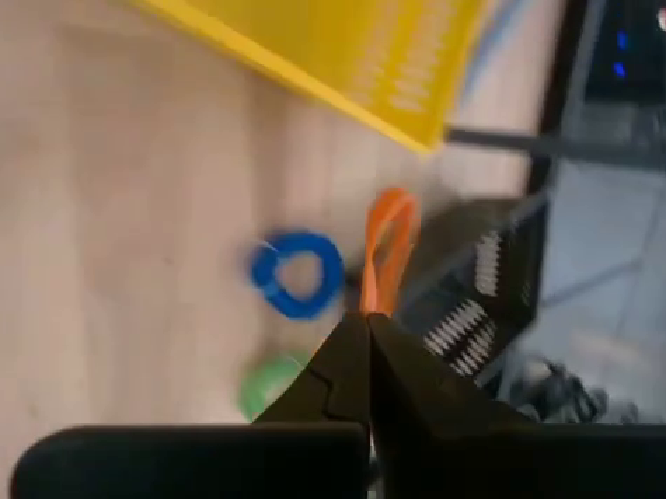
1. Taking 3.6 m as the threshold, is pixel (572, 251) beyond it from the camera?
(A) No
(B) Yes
A
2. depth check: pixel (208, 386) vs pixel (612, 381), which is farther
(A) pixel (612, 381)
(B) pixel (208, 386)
A
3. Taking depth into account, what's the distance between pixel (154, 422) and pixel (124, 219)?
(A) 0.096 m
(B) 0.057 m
A
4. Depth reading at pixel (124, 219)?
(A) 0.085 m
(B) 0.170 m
B
